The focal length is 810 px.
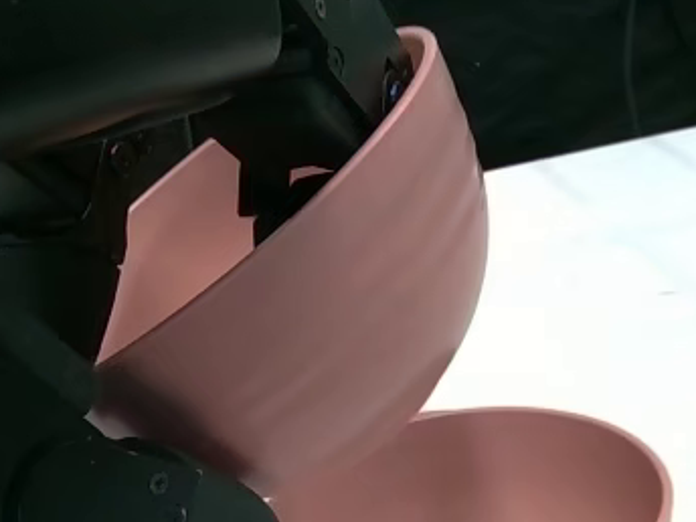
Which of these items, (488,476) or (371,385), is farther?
(488,476)

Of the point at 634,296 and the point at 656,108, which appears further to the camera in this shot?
the point at 656,108

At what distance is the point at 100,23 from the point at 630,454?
0.739 ft

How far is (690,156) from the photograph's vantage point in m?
0.578

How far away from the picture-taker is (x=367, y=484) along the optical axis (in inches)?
10.81

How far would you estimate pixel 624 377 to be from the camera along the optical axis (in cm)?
38.2

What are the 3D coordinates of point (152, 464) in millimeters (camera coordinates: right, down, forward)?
(-26, 27, 104)

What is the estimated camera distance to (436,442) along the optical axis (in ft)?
0.922

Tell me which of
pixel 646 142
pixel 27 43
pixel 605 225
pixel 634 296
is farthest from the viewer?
pixel 646 142

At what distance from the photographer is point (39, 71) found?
0.064m

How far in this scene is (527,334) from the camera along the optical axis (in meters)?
0.416

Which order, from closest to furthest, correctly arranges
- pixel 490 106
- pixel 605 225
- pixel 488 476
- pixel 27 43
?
1. pixel 27 43
2. pixel 488 476
3. pixel 605 225
4. pixel 490 106

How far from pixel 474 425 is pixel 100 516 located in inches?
7.88

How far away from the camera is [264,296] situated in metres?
0.114

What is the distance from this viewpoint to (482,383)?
387 mm

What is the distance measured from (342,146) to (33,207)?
0.049m

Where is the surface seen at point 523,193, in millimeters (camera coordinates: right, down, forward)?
(118, -46, 554)

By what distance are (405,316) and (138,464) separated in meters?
0.050

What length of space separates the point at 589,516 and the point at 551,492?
1.6cm

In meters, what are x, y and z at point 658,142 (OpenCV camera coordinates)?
(0.227, -0.087, 0.604)

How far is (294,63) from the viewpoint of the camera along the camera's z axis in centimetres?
11.3

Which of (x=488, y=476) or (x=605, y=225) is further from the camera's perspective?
(x=605, y=225)

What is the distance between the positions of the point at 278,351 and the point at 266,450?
20 mm
